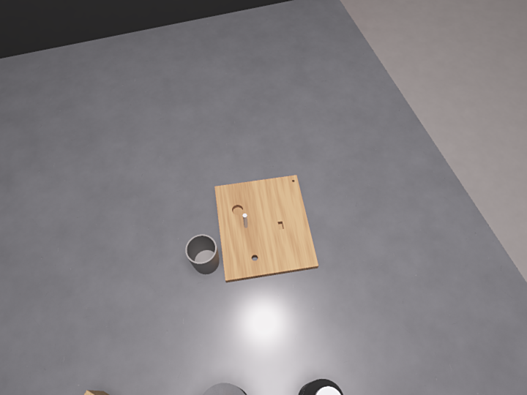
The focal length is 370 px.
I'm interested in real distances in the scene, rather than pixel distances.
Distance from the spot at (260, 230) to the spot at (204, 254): 10.1 centimeters
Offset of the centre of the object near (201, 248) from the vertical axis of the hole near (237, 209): 10.3 centimeters
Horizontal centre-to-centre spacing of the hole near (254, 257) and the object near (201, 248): 8.0 centimeters
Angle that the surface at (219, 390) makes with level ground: 59°
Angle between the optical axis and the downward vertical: 29°
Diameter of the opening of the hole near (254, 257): 1.1 centimeters
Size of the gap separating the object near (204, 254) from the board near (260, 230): 0.6 centimeters
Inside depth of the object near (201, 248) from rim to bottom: 5.7 centimeters
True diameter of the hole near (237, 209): 2.0 centimeters
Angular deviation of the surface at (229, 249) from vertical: 90°
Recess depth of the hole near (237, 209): 1.0 centimeters
